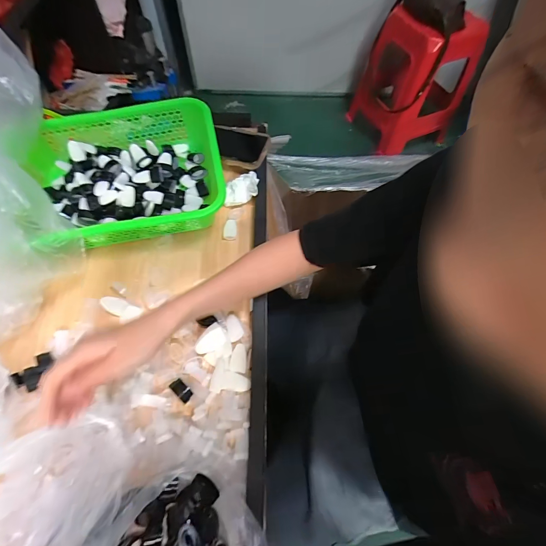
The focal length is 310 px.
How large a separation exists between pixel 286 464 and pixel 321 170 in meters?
0.615

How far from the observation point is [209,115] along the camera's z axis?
56.9cm

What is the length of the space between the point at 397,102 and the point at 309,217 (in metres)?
0.983

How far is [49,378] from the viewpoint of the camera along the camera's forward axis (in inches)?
11.60

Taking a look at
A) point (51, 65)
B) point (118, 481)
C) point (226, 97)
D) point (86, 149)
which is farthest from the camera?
point (226, 97)

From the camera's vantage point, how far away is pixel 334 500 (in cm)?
44.7

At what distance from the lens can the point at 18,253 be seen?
393 millimetres

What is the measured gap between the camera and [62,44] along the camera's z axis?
1172mm

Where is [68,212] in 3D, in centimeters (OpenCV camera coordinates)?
(-34.3, -10.1, 51.9)

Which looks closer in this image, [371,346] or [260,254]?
[260,254]

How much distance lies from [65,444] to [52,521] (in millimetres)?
75

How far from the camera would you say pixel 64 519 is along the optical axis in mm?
328

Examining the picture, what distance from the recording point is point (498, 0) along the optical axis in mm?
1312

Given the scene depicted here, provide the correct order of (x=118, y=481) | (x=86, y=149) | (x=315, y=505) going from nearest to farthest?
1. (x=118, y=481)
2. (x=315, y=505)
3. (x=86, y=149)

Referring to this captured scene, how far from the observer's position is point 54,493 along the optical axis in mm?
351

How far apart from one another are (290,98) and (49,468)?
204.4 centimetres

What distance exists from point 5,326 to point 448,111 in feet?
5.988

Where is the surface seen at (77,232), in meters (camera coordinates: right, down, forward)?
(-0.284, -0.059, 0.449)

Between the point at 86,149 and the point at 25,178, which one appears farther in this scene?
the point at 86,149

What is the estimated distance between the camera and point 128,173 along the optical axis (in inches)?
21.89

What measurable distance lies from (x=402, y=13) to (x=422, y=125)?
0.463m

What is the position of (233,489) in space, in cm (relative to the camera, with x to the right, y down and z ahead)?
(-4.5, 25.0, 35.8)

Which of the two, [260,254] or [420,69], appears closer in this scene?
[260,254]
